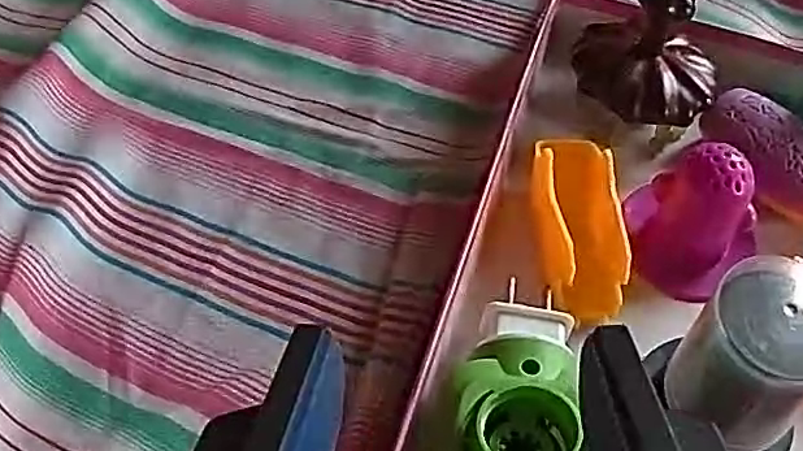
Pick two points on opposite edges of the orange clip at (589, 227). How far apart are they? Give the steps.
Actual size ≈ 3.2 cm
Opposite edges: (534, 237), (623, 222)
Size in pixels = √((623 - 534)² + (237 - 222)²) = 90 px
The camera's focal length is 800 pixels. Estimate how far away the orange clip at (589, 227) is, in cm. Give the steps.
Depth = focal length · actual size / size in pixels = 800 · 3.2 / 90 = 28.4 cm
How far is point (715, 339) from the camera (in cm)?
19.9
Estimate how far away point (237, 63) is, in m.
0.352
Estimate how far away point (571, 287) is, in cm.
25.9
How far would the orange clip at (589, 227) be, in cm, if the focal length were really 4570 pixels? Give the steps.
Depth = focal length · actual size / size in pixels = 4570 · 3.2 / 90 = 162.5 cm
